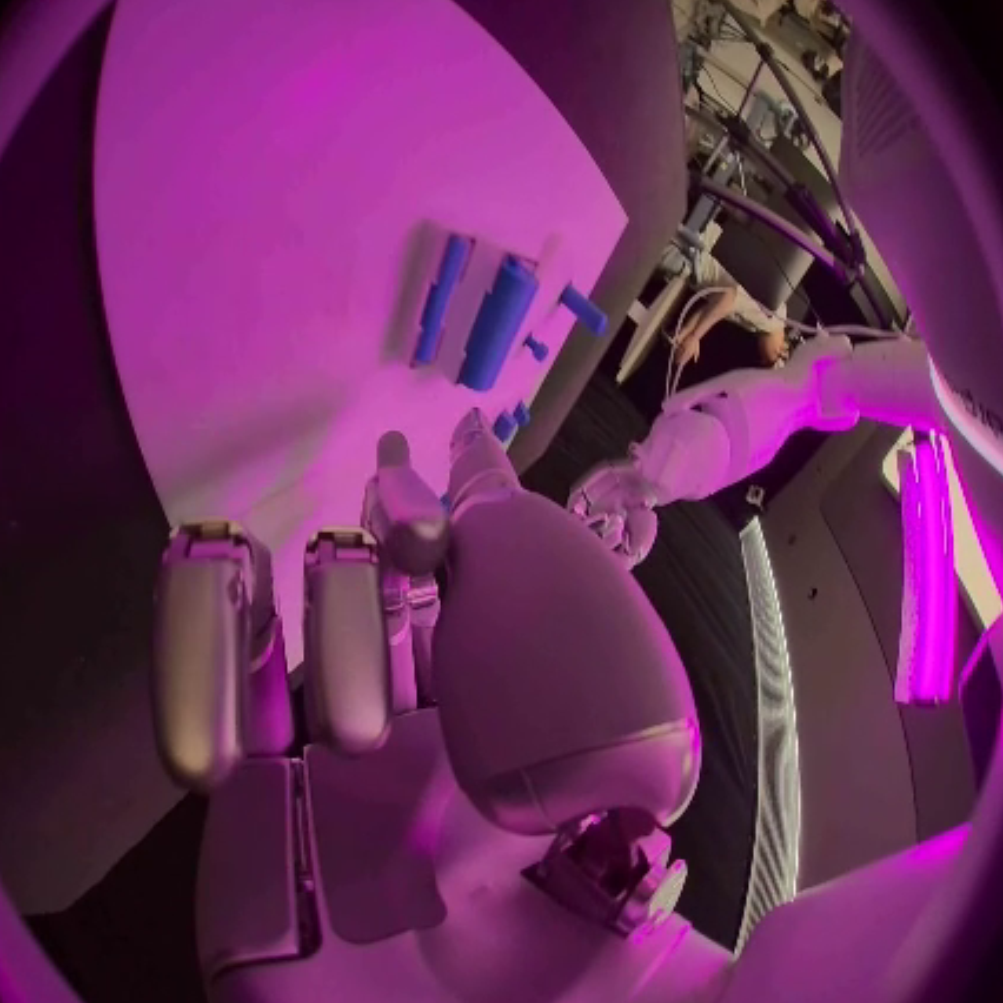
### How much length does the blue cylinder located at (507, 307) have? (in centimeters) Roughly is fine. Number only.
6

### the depth at the blue block located at (460, 248)? (in centimeters) Roughly is fine. Number only.
11

### Say the depth of the blue cylinder located at (507, 307). (in centimeters) Roughly is fine. Number only.
15

